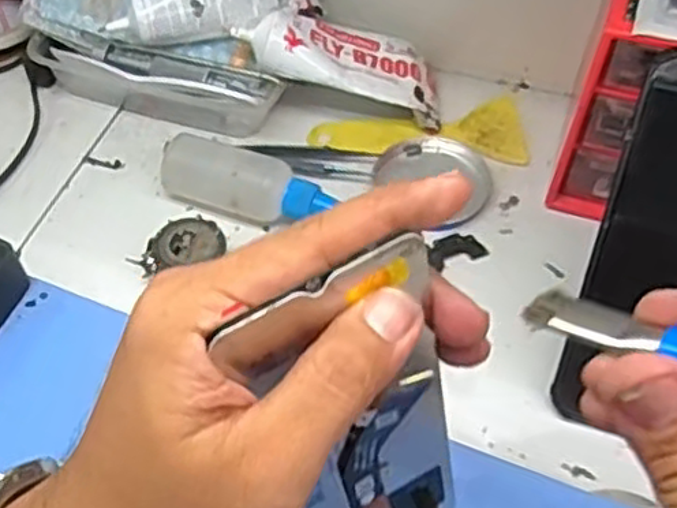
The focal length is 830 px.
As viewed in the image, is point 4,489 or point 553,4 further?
point 553,4

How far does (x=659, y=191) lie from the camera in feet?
1.232

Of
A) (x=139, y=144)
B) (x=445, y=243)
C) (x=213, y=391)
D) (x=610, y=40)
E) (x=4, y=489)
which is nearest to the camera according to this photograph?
(x=213, y=391)

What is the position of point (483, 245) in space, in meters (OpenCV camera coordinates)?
(0.077, -0.005, 0.461)

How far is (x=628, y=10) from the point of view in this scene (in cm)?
39.0

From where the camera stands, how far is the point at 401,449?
29.9 centimetres

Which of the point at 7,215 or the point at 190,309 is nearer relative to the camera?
the point at 190,309

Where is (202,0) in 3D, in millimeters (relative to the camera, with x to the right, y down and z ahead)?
(-81, -150, 487)

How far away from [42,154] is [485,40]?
282mm

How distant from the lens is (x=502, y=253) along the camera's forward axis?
18.03 inches

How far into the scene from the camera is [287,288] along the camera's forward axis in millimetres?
227

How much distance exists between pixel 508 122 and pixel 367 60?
0.092m

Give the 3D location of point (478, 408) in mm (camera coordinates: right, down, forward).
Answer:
(64, 72, 400)

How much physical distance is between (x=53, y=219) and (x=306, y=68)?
169 millimetres

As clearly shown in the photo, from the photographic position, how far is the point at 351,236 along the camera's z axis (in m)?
0.233

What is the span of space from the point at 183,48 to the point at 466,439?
0.285m

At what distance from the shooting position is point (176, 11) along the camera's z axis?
0.483 m

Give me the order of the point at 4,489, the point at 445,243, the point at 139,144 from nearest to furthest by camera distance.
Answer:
the point at 4,489
the point at 445,243
the point at 139,144

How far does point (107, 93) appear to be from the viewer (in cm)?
51.8

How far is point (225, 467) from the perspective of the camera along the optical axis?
0.212 m

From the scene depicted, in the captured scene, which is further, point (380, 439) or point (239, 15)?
point (239, 15)

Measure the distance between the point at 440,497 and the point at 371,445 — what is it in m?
0.064

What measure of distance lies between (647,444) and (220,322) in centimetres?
10.7
